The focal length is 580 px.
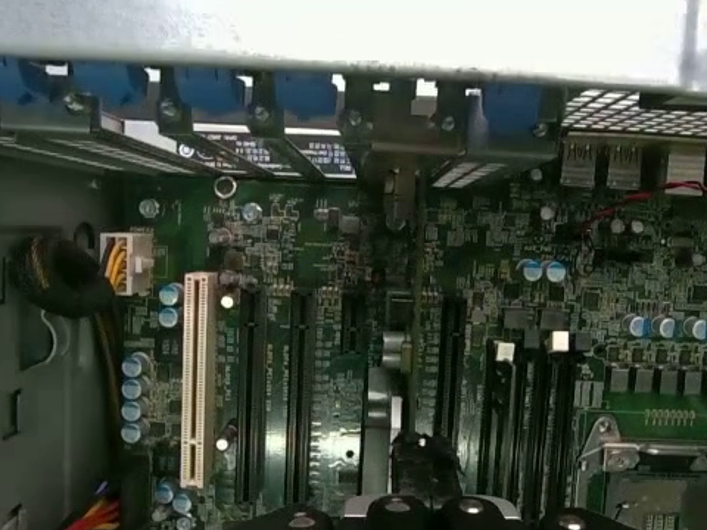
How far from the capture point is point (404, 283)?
9.33 inches

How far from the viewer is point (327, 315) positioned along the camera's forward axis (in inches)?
9.41

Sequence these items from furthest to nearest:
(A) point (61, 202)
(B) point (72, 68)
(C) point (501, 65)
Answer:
(A) point (61, 202)
(B) point (72, 68)
(C) point (501, 65)

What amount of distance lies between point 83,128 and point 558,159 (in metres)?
0.164

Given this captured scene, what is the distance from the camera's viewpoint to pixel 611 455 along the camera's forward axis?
23.4cm

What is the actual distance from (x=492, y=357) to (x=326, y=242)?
0.273 feet

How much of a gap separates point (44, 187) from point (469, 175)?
0.139 meters

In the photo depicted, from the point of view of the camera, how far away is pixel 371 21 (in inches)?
3.38

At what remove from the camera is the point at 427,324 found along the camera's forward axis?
0.236m

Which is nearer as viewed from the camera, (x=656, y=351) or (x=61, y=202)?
(x=61, y=202)

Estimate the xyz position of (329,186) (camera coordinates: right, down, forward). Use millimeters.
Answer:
(-9, -32, 237)

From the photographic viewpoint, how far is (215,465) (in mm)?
242

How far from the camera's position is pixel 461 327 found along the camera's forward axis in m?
0.235

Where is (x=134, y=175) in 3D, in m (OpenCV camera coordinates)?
(-0.087, -0.036, 0.239)

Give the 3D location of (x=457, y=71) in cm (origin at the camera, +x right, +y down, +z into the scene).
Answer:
(1.6, -2.9, 8.6)

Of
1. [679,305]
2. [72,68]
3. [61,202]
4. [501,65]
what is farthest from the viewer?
[679,305]

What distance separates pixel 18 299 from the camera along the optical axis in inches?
7.37

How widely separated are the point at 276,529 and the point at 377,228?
15.3cm

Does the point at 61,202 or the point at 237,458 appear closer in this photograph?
the point at 61,202

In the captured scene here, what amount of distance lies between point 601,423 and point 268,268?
15.3 cm

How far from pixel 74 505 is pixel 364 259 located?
14.5 centimetres

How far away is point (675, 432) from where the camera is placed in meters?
0.234

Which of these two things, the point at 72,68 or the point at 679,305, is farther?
the point at 679,305
